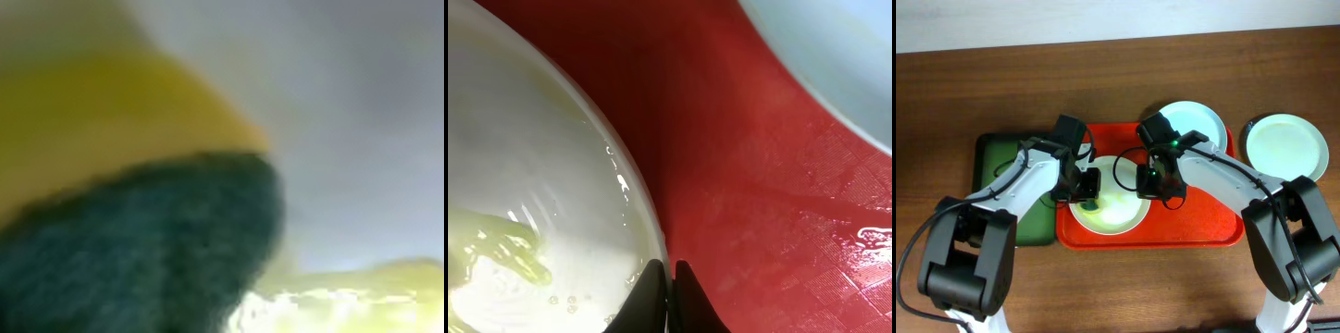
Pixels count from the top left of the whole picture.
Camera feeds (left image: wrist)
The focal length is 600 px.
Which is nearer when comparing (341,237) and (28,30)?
(28,30)

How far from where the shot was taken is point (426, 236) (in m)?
0.126

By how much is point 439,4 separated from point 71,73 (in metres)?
0.063

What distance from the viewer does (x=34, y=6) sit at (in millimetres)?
80

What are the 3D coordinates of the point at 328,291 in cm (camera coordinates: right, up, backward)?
(2.0, -2.4, -11.8)

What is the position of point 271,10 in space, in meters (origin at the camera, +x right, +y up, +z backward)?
(0.007, 0.024, -0.098)

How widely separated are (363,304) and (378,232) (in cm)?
1.5

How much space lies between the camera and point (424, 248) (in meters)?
0.126

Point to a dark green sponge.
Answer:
(74, 305)

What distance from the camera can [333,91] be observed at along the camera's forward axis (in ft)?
0.353

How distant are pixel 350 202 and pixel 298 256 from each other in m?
0.013

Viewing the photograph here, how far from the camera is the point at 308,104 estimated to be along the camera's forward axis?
0.349 ft

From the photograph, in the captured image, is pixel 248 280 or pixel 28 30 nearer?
pixel 28 30

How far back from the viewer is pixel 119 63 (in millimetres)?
90

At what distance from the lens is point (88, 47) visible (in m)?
0.087

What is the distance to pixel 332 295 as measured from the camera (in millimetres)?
119
